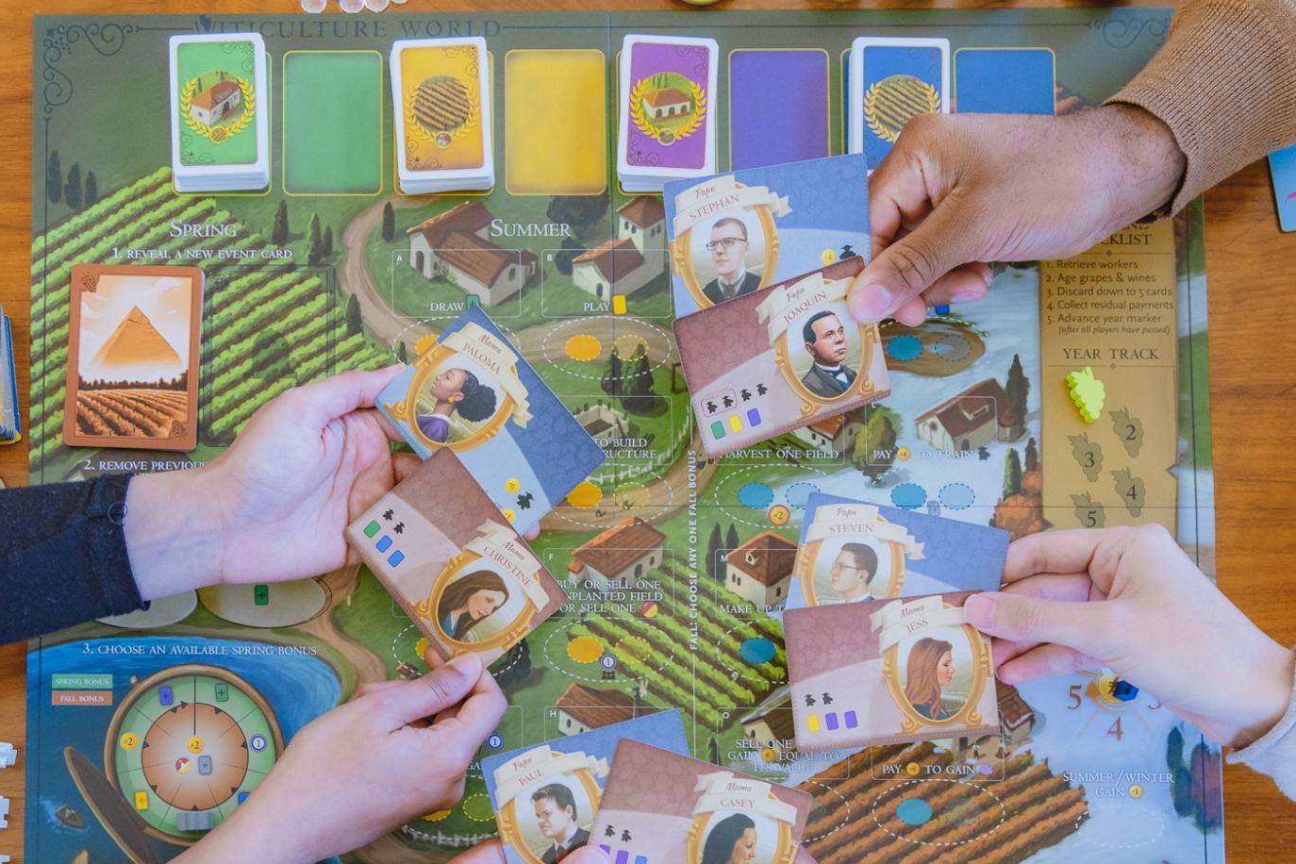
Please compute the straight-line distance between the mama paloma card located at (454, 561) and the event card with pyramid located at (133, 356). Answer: 172 millimetres
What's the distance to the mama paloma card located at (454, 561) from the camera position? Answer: 598 millimetres
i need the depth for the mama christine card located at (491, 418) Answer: 602 millimetres
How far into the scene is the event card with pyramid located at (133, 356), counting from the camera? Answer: 617 millimetres
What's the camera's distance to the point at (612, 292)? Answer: 621 millimetres
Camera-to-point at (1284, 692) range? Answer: 551 millimetres
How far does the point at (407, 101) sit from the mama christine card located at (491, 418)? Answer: 148 millimetres
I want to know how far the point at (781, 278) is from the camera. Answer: 604 millimetres
